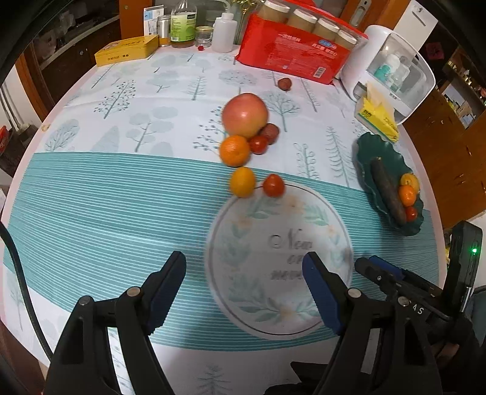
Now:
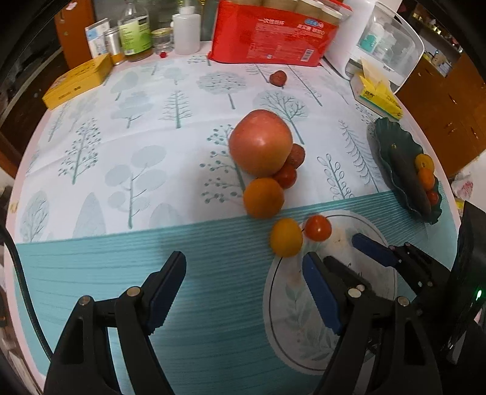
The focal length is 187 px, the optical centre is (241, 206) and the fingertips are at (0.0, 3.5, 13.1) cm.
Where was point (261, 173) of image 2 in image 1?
[236, 134]
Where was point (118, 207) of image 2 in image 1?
[131, 138]
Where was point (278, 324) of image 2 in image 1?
[217, 251]
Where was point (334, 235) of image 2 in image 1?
[290, 200]
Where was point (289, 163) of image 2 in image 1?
[262, 135]
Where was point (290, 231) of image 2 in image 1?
[246, 174]
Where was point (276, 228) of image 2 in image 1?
[236, 171]
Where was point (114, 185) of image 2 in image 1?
[134, 124]
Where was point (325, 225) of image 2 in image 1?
[279, 183]
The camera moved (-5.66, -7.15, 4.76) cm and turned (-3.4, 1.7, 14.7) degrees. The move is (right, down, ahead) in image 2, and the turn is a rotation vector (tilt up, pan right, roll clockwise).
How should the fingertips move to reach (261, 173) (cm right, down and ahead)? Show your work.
In image 1: (236, 134)
Lens distortion: small
Without the rotation = (236, 134) rotated by (3.4, -1.7, -14.7) degrees = (210, 125)
Parallax in x = 210 − 261 = -51 px
Pixels from centre = 210 − 241 = -31 px
Depth = (focal length × move right − pixels from centre × move ahead) / parallax = (187 × (-5.66) − (-31) × 4.76) / (-51) = (-1058.42 − (-147.56)) / (-51) = -910.86 / (-51) = 17.9 cm
Right of the camera = (x − centre x) × depth / focal length = (261 − 241) × 17.9 / 187 = 1.9 cm
Down from the camera = (y − centre y) × depth / focal length = (173 − 206) × 17.9 / 187 = -3.2 cm
Offset = (right, down, depth) − fingertips = (1.9, -3.2, 17.9) − (0.0, 3.5, 13.1) = (1.9, -6.7, 4.8) cm
Between the fingers? no
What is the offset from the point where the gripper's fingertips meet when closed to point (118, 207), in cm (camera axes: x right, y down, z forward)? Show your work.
In image 1: (131, 138)
Lens distortion: too large to triangulate
Depth ≈ 17.6 cm
Right of the camera ≈ -13.8 cm
Down from the camera ≈ 0.1 cm
Offset = (right, down, depth) − fingertips = (-13.8, 0.1, 17.6) − (0.0, 3.5, 13.1) = (-13.8, -3.4, 4.5) cm
Between the fingers? no
